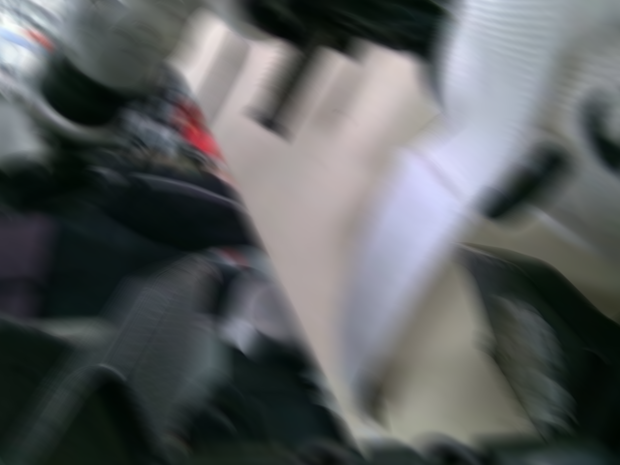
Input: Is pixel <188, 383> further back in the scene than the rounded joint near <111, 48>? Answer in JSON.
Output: {"answer": false}
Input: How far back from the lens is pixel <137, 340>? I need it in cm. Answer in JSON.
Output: {"answer_cm": 6.4}
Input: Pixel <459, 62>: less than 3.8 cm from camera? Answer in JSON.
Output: {"answer": false}
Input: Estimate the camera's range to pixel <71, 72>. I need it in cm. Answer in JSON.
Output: {"answer_cm": 19.0}
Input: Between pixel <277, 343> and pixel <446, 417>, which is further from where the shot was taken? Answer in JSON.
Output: {"answer": "pixel <277, 343>"}
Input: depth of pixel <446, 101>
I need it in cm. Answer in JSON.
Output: {"answer_cm": 8.4}
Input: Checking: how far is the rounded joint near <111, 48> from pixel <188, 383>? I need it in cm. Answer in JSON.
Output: {"answer_cm": 16.2}
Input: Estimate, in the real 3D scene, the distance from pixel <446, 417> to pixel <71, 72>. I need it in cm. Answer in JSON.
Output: {"answer_cm": 22.6}
